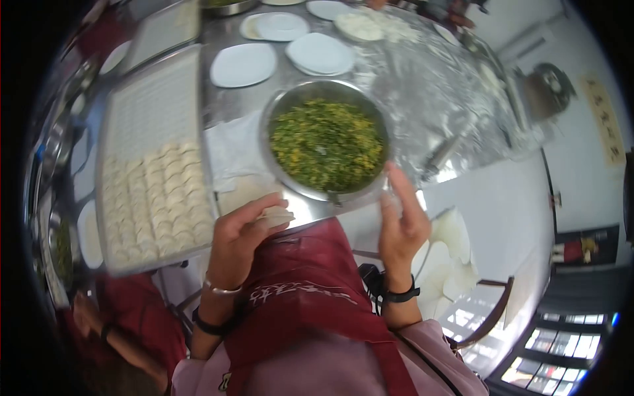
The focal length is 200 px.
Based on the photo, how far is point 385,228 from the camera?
25.1cm

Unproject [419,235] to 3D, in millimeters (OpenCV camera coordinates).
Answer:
(106, 45, 227)

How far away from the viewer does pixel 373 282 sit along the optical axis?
31.4 centimetres

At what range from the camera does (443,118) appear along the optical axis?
2.000ft

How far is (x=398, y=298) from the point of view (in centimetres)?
27.8

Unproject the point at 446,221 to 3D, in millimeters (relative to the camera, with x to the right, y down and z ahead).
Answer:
(436, 89, 686)

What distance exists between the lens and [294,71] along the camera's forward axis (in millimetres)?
473

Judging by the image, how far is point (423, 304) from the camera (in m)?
0.592

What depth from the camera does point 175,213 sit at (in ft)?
1.132

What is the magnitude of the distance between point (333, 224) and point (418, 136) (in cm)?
36.4

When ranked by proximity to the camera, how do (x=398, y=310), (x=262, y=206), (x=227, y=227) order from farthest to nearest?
(x=398, y=310), (x=262, y=206), (x=227, y=227)

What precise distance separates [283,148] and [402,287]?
0.325 metres

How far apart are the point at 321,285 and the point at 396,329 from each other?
17.5cm

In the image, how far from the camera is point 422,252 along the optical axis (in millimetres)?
631

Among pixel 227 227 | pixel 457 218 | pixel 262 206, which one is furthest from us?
pixel 457 218

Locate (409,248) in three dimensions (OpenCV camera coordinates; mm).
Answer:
(97, 63, 237)

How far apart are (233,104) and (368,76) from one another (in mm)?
410

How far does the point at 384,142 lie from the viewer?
45.0 cm

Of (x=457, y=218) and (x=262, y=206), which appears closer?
(x=262, y=206)

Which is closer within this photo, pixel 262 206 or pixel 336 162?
pixel 262 206

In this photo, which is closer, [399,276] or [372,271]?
[399,276]

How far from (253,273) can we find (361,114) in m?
0.454

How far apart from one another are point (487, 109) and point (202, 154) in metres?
1.243
